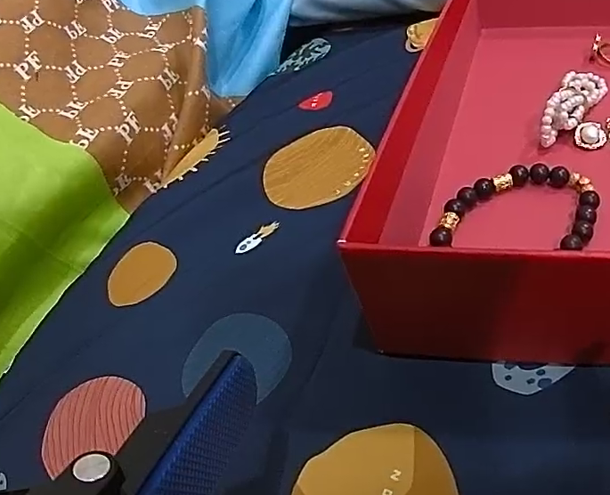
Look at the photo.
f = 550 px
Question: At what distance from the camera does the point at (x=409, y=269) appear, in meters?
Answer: 0.132

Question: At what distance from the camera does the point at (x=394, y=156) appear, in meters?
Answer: 0.170

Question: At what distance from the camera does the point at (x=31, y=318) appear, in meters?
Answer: 0.241

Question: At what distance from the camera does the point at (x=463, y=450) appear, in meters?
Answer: 0.137

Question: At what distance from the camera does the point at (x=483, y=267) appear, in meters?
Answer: 0.122

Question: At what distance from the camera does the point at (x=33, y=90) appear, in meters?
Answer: 0.272

